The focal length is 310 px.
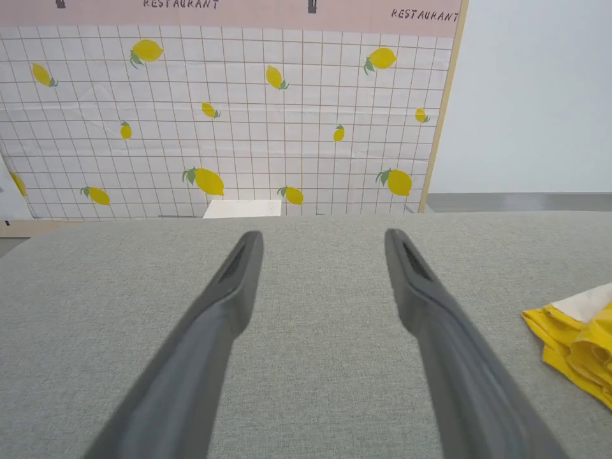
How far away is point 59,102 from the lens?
797 mm

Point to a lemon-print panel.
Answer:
[225,115]

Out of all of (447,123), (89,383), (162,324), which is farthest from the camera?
(447,123)

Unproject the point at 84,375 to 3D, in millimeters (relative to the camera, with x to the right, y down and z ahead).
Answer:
(-174, 115, 243)

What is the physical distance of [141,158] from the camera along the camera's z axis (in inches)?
35.19

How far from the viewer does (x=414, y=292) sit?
8.1 cm

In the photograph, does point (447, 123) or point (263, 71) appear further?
point (447, 123)

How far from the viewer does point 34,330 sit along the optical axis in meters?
0.282

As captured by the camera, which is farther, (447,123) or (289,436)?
(447,123)

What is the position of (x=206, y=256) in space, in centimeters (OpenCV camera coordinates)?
(-11.9, 3.2, 37.2)

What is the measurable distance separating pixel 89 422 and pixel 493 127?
1.297 meters

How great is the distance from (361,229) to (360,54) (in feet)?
1.873

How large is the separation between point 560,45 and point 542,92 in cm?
14.8

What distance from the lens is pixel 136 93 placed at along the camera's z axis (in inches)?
31.41

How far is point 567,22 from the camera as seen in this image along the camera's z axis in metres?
0.898

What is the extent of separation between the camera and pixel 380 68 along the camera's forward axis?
79.8 cm

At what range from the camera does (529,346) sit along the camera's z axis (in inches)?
10.39

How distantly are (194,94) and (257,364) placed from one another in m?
0.770
